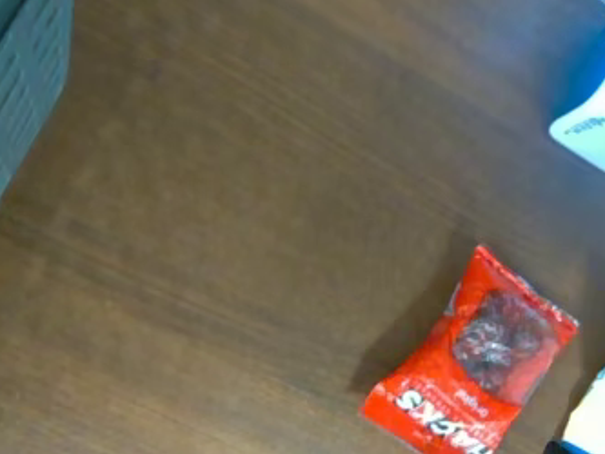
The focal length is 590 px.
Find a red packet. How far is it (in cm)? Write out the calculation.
Pixel: (449, 402)
Opposite edges: (421, 451), (530, 285)
Size in the image = √((530 - 421)² + (451 - 285)²) = 199 px
True size ≈ 15.9 cm
Distance from the camera = focal length · true size / size in the image = 590 · 15.9 / 199 = 47.1 cm
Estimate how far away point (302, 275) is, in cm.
46.2
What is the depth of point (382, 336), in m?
0.473
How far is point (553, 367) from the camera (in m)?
0.503
